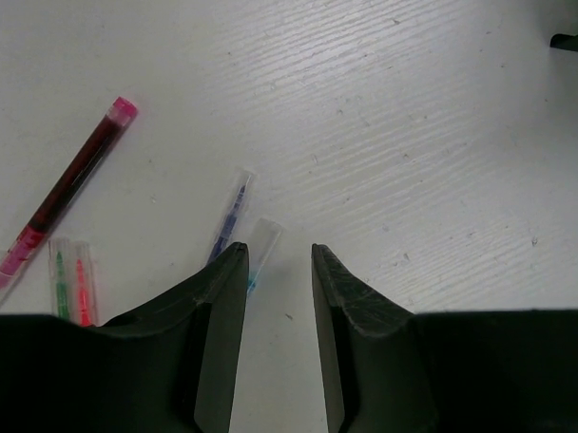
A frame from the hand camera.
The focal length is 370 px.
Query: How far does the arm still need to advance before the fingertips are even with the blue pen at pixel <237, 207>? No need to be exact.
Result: 4 cm.
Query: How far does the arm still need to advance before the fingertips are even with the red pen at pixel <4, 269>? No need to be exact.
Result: 1 cm.
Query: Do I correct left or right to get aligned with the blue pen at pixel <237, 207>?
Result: Left.
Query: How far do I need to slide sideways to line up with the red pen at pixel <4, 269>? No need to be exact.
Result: 14 cm to the left.
